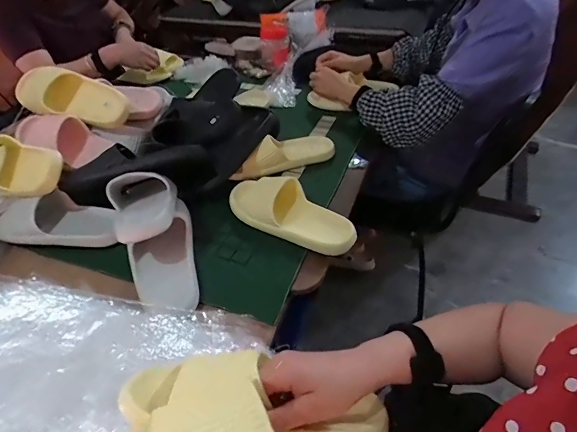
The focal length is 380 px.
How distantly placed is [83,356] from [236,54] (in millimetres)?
1275

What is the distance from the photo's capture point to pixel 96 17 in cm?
148.3

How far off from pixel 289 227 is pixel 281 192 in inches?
2.88

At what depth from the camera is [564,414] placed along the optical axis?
239 millimetres

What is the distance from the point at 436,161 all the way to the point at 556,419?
93.3cm

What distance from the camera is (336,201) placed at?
0.837 meters

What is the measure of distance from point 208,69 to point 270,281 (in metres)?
0.968

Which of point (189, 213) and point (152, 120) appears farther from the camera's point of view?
point (152, 120)

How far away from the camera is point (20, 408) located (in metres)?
0.445

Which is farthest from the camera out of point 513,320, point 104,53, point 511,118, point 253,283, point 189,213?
point 104,53

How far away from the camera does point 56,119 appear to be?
0.797 meters

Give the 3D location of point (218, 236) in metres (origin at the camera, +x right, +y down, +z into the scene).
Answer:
(-0.125, 0.037, 0.672)

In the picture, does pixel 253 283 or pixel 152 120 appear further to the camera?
pixel 152 120

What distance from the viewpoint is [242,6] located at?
149.5cm

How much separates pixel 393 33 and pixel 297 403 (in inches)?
53.06

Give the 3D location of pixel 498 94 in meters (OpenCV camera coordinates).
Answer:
(0.476, -0.276, 0.846)

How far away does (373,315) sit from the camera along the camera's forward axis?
1.457m

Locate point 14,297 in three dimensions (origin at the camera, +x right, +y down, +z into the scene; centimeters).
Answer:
(-38.8, 11.6, 53.7)

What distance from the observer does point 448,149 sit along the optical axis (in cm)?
102.5

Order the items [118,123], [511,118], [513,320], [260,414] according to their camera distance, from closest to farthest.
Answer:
[260,414], [513,320], [118,123], [511,118]

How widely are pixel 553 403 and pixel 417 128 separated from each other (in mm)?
688

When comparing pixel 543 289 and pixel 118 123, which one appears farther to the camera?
pixel 543 289

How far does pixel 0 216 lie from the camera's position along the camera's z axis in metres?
0.705
